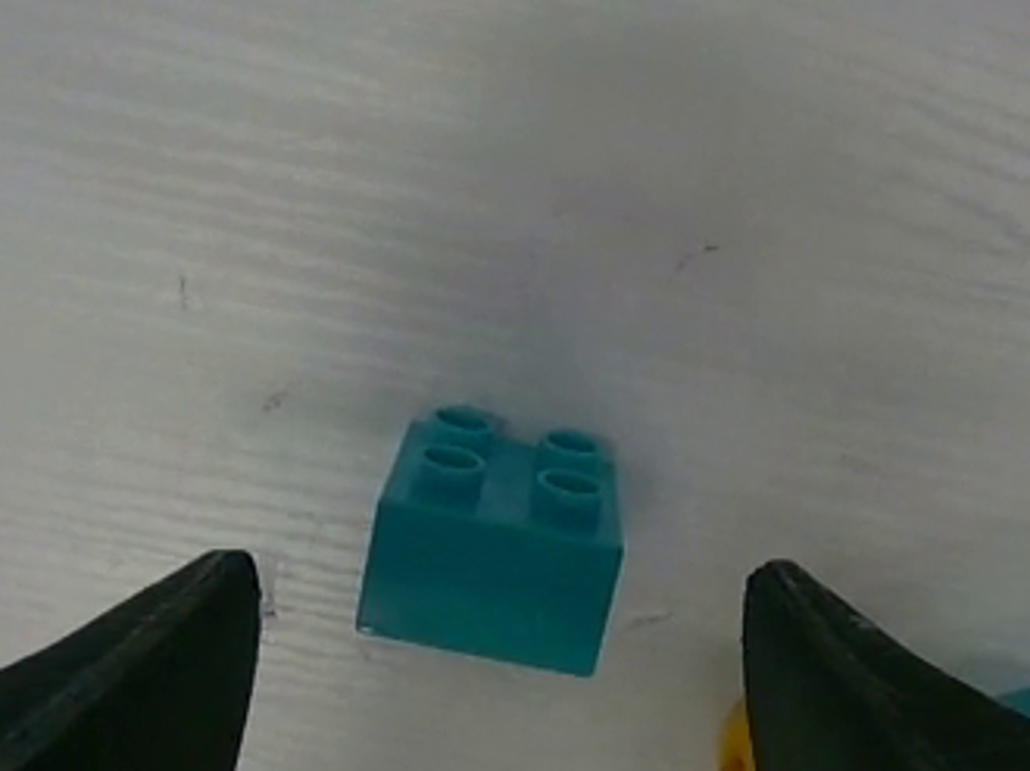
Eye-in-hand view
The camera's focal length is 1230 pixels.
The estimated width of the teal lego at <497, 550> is 3 centimetres.
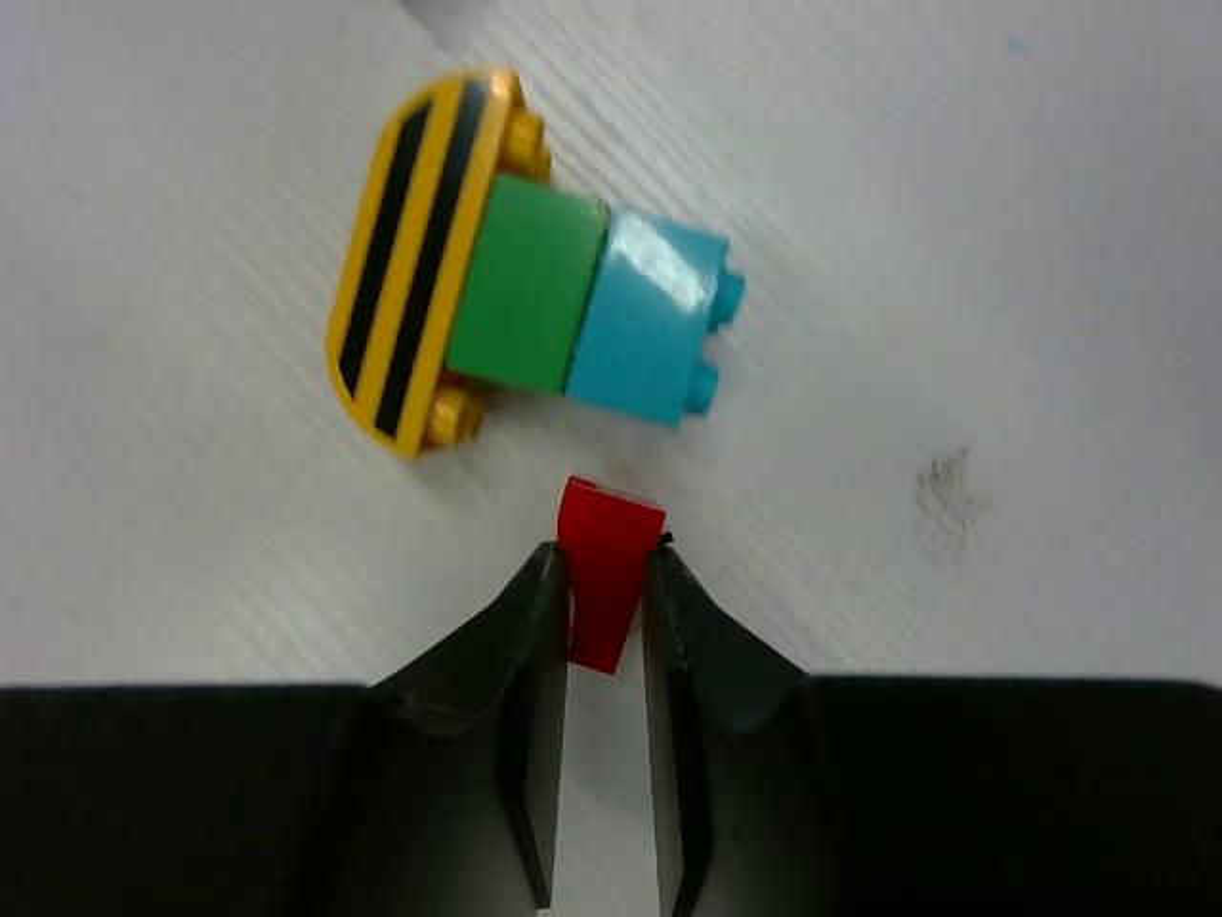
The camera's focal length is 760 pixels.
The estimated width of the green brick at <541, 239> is 2 centimetres.
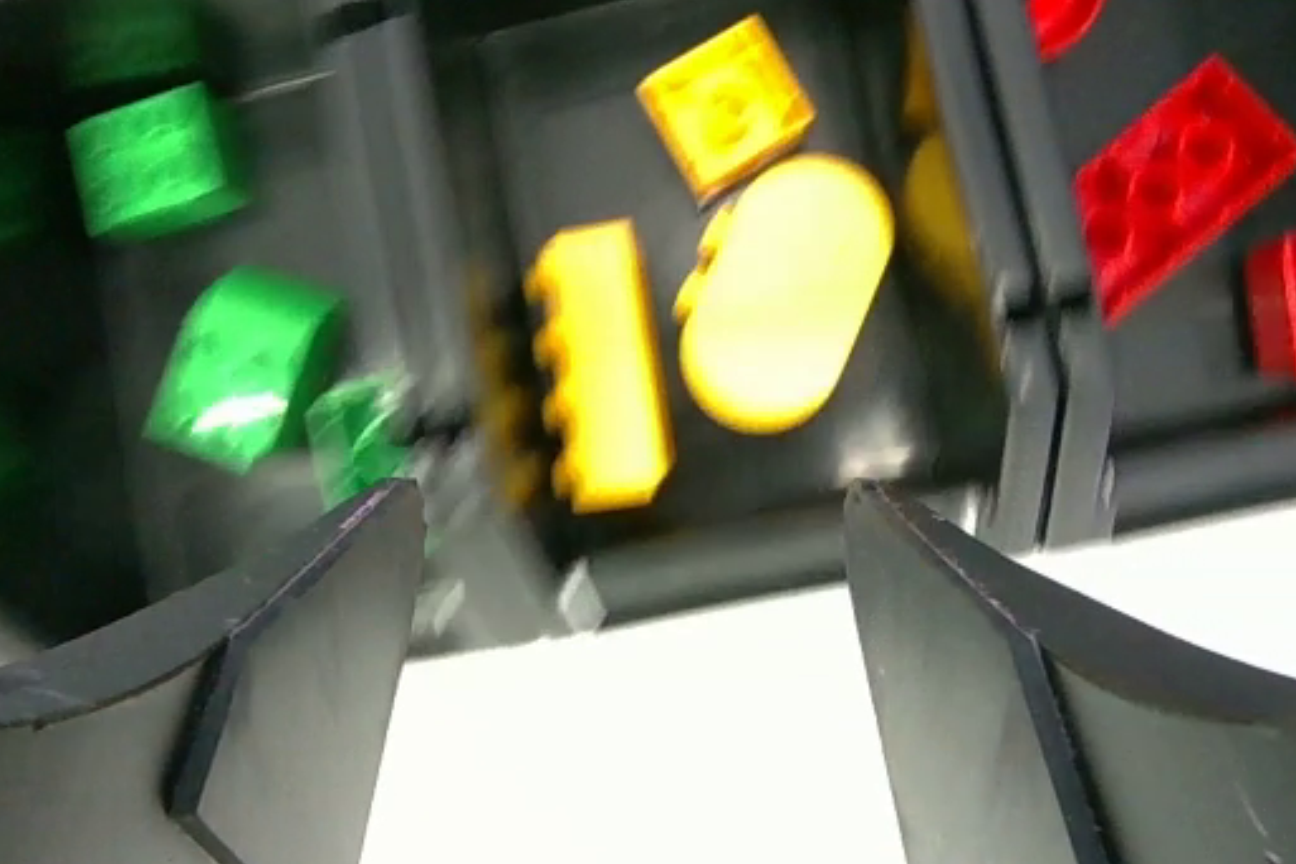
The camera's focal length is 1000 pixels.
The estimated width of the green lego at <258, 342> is 4 centimetres.
